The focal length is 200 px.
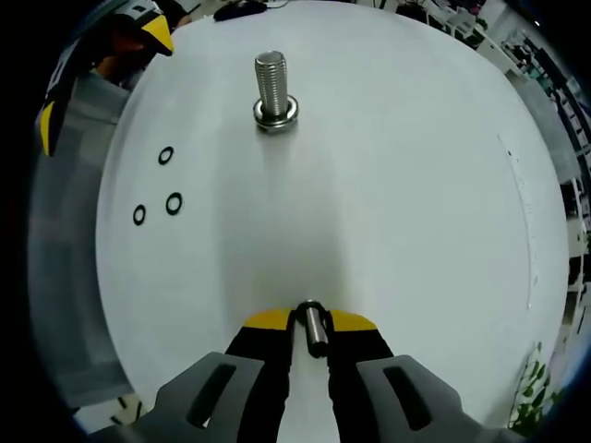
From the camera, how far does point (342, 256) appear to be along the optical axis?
132 mm

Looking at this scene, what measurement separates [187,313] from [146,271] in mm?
53

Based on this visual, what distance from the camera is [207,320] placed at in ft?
0.398

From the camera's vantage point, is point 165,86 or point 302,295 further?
point 165,86

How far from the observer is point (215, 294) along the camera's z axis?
4.91 inches

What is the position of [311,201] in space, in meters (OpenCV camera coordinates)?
(0.006, -0.017, 0.137)

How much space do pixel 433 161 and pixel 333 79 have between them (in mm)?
128

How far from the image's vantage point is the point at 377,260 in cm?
13.2

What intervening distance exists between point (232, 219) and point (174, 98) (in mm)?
176

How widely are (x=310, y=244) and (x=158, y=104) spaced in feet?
0.793

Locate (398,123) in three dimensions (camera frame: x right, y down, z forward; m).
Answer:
(0.091, -0.098, 0.152)

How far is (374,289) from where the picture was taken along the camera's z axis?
5.05 inches

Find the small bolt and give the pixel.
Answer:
[316, 337]

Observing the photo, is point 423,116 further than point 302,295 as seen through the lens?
Yes

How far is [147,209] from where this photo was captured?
0.133 meters

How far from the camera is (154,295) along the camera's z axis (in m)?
0.122

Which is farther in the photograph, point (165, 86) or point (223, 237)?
point (165, 86)

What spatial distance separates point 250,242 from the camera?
0.132 metres
